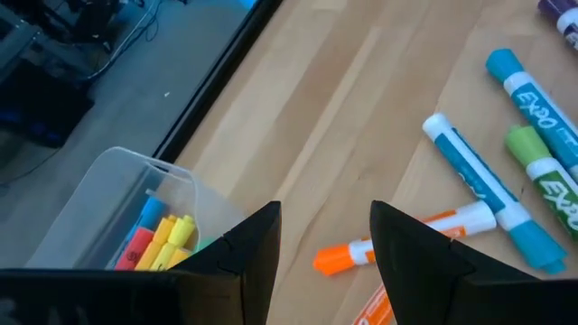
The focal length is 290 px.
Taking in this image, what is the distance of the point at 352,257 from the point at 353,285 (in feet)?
0.07

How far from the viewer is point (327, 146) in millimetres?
268

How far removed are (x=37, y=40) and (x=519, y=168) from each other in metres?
3.33

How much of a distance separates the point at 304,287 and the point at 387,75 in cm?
20.4

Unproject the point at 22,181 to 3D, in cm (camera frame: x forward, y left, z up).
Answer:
(218.7, 203.8, -11.7)

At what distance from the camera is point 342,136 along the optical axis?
266 millimetres

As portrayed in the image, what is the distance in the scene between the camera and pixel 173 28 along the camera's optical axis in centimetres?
243.3

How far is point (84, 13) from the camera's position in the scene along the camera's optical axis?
2718 mm

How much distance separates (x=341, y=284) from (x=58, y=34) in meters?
3.42

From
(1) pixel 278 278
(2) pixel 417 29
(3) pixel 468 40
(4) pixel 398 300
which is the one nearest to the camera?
(4) pixel 398 300

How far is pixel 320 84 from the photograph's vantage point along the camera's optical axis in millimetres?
305

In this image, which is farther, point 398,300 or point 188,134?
point 188,134

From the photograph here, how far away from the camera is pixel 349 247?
0.676ft

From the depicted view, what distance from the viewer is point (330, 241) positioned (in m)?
0.23

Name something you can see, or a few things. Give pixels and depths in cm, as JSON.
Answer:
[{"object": "orange marker", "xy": [447, 225], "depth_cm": 18.7}]

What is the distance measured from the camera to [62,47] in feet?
8.42

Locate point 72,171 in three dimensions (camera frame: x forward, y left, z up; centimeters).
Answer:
(198.4, 150.1, -3.8)

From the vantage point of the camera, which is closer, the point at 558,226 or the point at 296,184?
the point at 558,226
